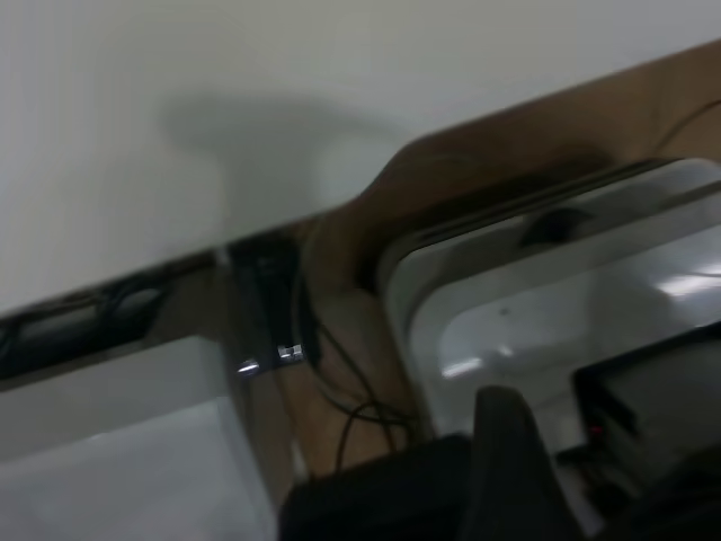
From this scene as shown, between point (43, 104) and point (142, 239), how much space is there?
9.0cm

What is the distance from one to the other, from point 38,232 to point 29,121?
63mm

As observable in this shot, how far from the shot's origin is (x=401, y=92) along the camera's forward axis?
0.41m

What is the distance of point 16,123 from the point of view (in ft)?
1.26

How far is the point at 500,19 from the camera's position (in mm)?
409

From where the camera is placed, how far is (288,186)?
415mm

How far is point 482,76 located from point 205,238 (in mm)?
193

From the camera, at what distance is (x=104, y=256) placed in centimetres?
41.1

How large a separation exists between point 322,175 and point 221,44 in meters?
0.09

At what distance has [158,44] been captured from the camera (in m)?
0.39

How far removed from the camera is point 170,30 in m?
0.38

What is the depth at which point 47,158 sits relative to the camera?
39.2 centimetres

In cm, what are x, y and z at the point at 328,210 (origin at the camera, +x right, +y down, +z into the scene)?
(-2.4, -4.2, 42.3)

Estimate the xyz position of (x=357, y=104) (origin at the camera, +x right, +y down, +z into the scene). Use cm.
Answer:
(-0.6, -10.3, 40.9)

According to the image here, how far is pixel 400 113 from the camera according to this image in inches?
16.29

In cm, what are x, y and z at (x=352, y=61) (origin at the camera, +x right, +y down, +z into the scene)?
(-0.9, -12.6, 40.2)

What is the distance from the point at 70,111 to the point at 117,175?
0.137 ft

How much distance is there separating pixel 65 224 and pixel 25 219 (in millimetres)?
22
